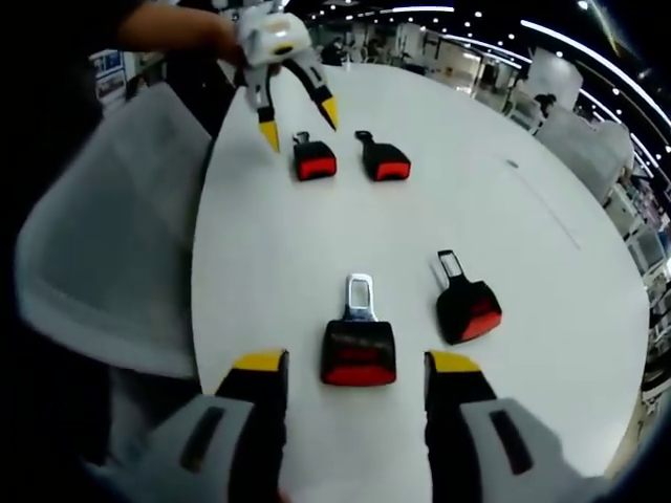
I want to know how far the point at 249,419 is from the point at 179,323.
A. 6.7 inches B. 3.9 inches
A.
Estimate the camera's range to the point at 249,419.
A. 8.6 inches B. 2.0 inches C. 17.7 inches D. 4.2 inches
B.
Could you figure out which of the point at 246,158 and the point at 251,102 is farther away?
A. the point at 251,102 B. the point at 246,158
B.
